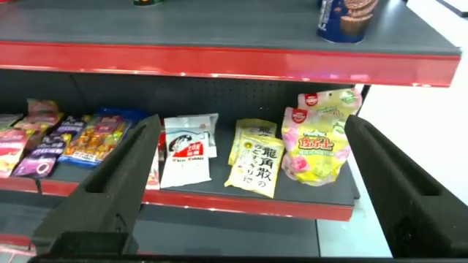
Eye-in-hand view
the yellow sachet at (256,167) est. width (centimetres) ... 11.9
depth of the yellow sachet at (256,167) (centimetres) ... 67.8
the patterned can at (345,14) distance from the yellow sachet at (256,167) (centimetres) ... 45.4
